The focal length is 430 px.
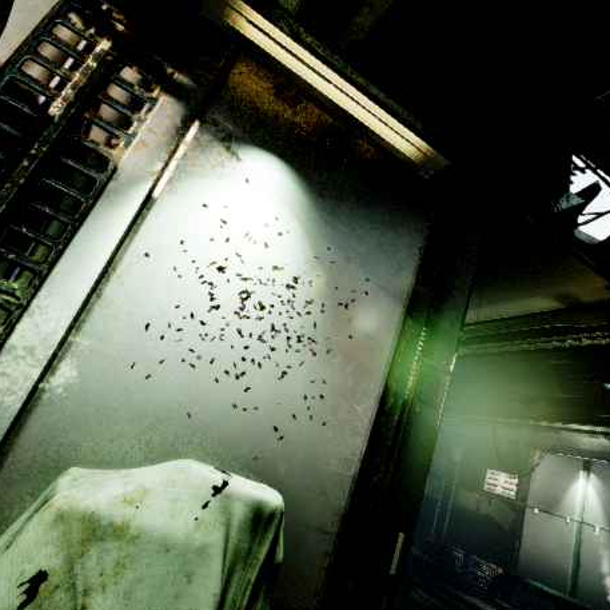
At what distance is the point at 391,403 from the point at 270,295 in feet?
3.21

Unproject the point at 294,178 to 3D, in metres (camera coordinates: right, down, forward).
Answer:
(-0.05, -0.74, 2.50)

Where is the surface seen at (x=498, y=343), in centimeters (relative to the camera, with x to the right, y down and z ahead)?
(300, 60, 639)

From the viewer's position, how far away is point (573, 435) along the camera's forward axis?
32.0 feet

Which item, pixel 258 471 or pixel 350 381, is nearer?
pixel 258 471

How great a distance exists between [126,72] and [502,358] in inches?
323

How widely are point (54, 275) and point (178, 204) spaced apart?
643mm

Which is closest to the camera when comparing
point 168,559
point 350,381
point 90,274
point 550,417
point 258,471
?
point 168,559

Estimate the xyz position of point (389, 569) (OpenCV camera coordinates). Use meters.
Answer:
(0.47, 1.46, 2.36)

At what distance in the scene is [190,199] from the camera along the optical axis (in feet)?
7.31

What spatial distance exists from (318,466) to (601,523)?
40.0 feet

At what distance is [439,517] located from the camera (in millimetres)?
14793

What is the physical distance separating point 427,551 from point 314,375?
1387 centimetres

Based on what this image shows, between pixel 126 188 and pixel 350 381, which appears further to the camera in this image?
pixel 350 381

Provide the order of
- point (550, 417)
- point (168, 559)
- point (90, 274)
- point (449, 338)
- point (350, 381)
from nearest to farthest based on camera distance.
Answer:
point (168, 559)
point (90, 274)
point (350, 381)
point (449, 338)
point (550, 417)

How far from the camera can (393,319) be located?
263 centimetres

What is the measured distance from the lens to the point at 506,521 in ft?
42.1

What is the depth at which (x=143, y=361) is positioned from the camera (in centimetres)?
202

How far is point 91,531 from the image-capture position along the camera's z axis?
50.0 inches

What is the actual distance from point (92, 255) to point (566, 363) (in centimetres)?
866

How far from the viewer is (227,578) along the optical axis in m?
1.38

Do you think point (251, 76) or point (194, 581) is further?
point (251, 76)

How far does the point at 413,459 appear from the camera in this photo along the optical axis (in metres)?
2.54
